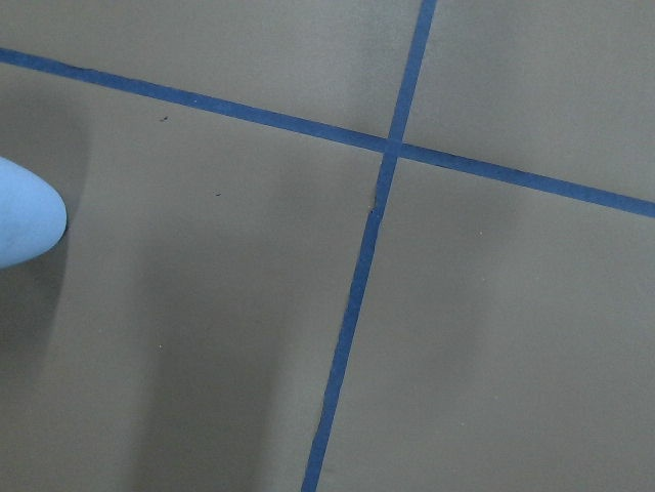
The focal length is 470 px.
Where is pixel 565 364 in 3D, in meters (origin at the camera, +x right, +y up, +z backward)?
(0.163, -0.083, -0.326)

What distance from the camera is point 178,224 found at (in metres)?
0.33

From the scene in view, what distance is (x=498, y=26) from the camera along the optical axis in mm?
330

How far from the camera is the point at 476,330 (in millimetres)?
328

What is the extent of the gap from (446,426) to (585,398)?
9.8 centimetres

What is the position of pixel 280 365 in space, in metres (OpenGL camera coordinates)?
(-0.033, -0.084, -0.329)

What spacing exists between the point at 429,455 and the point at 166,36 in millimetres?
345

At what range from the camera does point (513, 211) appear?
1.077 feet

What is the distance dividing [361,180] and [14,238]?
214 mm

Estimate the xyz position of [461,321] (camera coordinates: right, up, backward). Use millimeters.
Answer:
(92, -53, -328)

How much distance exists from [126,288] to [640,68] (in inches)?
15.37

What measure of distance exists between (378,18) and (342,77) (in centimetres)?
4.8

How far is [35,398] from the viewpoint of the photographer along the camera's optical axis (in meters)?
0.33

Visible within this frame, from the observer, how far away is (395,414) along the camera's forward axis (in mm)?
327

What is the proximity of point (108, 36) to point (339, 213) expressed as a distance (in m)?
0.20

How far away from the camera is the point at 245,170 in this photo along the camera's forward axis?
331 millimetres

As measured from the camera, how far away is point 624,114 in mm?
328

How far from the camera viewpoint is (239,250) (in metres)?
0.33
